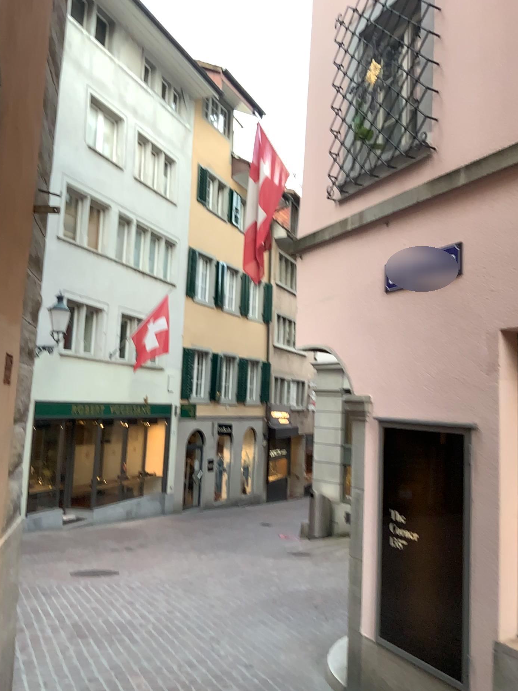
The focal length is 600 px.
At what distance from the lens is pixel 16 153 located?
2423 mm

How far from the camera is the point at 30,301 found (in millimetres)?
2847

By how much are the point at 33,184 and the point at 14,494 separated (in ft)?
4.99

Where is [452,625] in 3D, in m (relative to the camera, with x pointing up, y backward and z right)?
(-1.70, -3.63, 1.17)

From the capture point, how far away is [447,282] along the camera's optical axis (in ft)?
12.8

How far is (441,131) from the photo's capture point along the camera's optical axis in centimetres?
407

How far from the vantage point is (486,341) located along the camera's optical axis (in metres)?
3.57

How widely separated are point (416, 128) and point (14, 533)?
3.65 m

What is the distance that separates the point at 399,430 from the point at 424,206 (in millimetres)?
1570

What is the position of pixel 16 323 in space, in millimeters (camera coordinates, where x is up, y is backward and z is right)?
(101, -2833, -1146)

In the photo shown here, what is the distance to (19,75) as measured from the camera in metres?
2.40

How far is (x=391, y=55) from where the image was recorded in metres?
4.57

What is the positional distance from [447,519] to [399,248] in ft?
6.28

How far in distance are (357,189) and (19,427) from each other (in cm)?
316

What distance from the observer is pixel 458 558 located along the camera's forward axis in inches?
142

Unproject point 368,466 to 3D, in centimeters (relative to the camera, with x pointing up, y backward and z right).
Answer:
(-91, -451, 83)

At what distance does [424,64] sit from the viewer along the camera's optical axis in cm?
426

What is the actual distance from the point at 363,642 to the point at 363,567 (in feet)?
1.76
